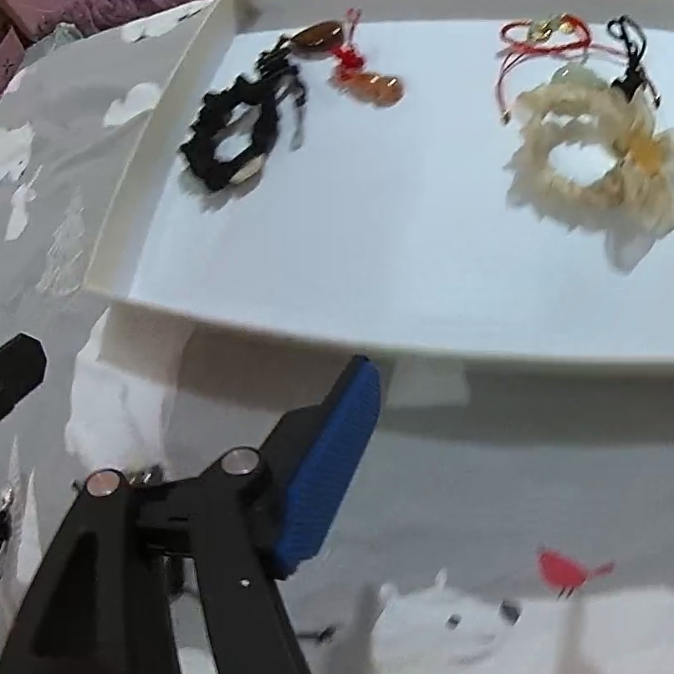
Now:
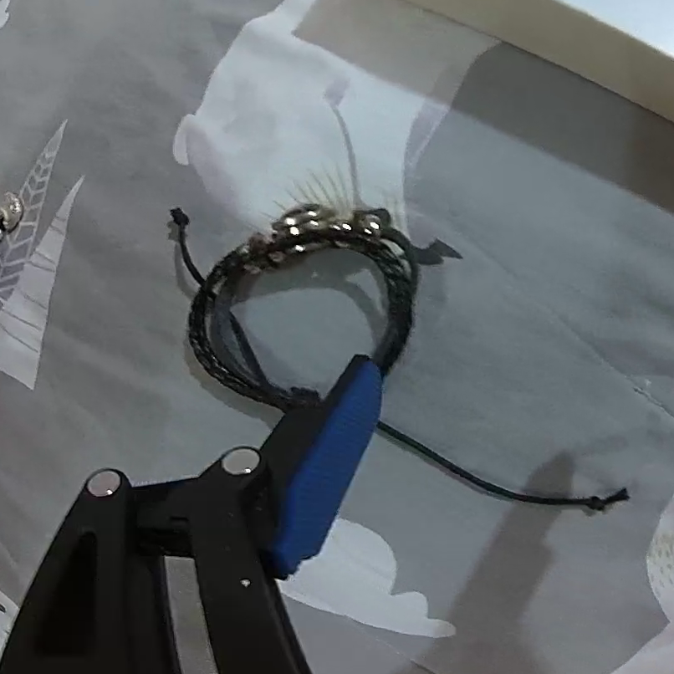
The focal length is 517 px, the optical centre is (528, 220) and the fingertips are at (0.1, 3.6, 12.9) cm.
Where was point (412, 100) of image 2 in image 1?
[157, 389]
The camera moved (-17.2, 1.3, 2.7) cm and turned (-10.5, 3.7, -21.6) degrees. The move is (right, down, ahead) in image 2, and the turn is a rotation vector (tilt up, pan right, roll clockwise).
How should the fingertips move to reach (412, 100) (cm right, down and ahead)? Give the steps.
Match in image 1: (157, 389)
Lens distortion: too large to triangulate
Estimated depth ≈ 16.7 cm
Right of the camera ≈ -3.9 cm
Down from the camera ≈ -4.0 cm
From the fingertips = (right, down, depth) − fingertips = (-3.9, -4.0, 16.7) − (0.1, 3.6, 12.9) = (-4.0, -7.6, 3.8) cm
Would the fingertips close on that exact spot? no
